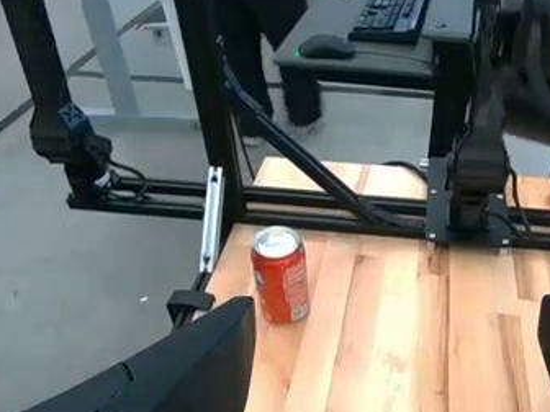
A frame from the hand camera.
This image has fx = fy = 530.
* **pixel x=107, y=236 rearward offset from pixel x=362, y=250:** 1.3 m
* **depth reading for pixel x=442, y=26:** 1.1 m
* **pixel x=64, y=208 to pixel x=362, y=250 straight line:** 1.8 m
* **camera range to pixel x=64, y=208:** 2.3 m
* **lens-to-pixel x=128, y=350 distance:** 1.7 m
